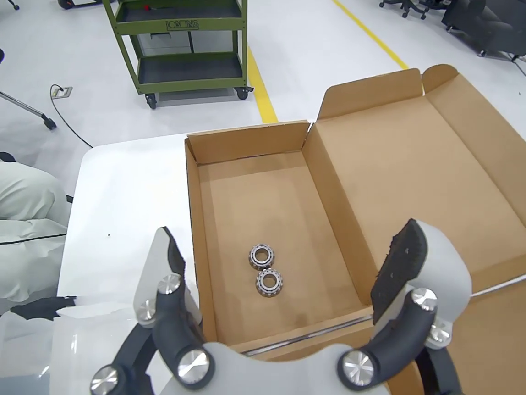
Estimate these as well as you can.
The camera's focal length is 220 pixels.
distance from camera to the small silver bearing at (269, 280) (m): 0.308
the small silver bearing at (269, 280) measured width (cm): 3.6
